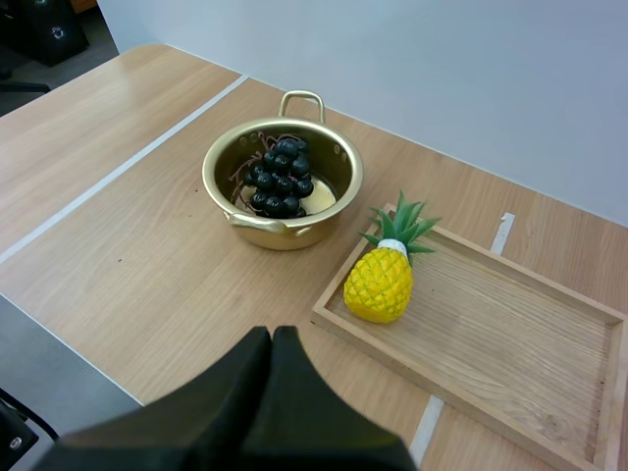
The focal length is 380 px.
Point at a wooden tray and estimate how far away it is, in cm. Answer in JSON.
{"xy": [524, 353], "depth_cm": 35.0}
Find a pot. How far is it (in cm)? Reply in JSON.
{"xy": [335, 157], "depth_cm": 44.1}
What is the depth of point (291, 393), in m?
0.073
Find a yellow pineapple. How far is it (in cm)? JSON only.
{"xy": [378, 287], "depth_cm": 32.2}
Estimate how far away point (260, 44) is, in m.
0.564
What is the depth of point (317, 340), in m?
0.359
